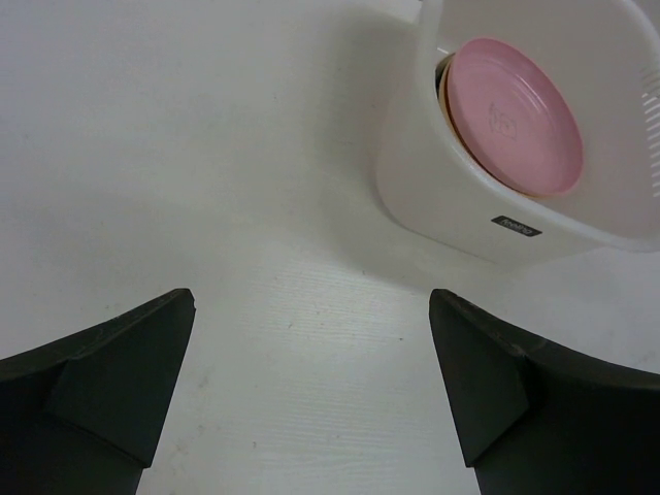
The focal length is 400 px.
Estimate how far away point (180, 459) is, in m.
0.297
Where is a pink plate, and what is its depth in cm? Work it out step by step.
Location: (513, 116)
Edges: (459, 50), (566, 190)
Apparent size = sqrt((566 - 459)**2 + (190 - 50)**2) = 176 px
Real size ~ 19.2 cm
Distance = focal length * real size / apparent size = 400 * 19.2 / 176 = 43.6 cm
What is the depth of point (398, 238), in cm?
42.1
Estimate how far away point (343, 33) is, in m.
0.488
